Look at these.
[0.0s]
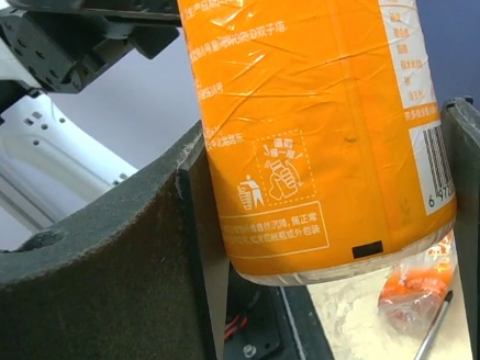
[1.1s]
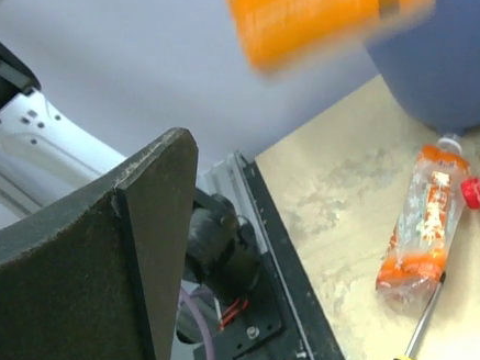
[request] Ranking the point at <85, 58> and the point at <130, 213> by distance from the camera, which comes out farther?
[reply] The point at <85, 58>.
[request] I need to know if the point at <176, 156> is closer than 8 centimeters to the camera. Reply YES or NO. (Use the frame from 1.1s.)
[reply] NO.
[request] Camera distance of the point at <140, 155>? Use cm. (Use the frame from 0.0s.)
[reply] 77.2 centimeters.
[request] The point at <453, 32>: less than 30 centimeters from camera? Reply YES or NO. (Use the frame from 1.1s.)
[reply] NO.
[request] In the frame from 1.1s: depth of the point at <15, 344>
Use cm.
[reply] 8.1 centimeters.
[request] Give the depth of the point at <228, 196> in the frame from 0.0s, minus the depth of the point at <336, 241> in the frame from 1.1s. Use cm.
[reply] -42.5 centimeters.
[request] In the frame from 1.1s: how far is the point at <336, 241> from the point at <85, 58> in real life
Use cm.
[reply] 42.2 centimeters.
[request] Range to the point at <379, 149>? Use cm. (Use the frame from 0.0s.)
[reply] 11.4 centimeters.
